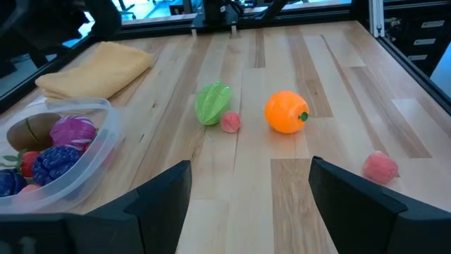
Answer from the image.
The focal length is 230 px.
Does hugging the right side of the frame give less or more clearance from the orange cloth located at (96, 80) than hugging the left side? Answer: More.
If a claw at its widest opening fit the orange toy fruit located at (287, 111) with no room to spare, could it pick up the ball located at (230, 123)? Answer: Yes.
